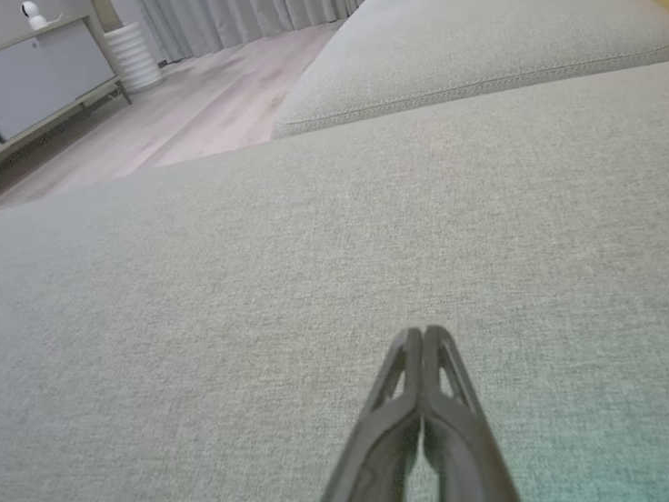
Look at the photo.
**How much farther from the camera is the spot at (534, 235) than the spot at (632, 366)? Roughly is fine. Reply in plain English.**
61 millimetres behind.

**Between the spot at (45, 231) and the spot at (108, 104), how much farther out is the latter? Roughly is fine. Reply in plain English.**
By about 2844 millimetres.

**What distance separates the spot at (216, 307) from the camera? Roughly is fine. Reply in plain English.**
Estimated at 223 millimetres.

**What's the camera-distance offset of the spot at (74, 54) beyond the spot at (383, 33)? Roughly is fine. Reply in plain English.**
The spot at (74, 54) sits 1955 millimetres further back.

